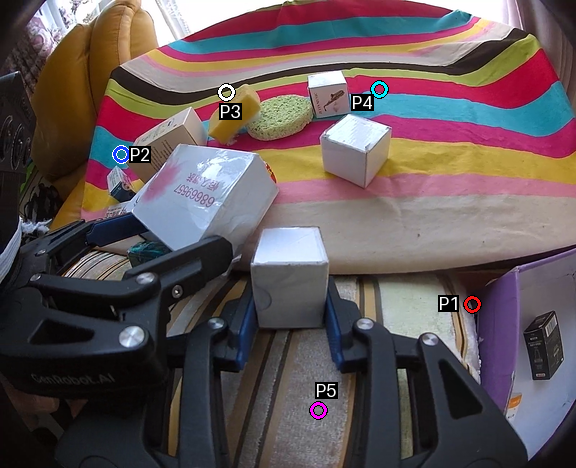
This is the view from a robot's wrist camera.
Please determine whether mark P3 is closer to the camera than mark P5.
nope
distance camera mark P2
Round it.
I'd say 31 centimeters.
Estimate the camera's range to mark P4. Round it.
Approximately 24 centimeters.
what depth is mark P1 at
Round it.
About 12 centimeters from the camera.
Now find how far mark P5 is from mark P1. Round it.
Roughly 14 centimeters.
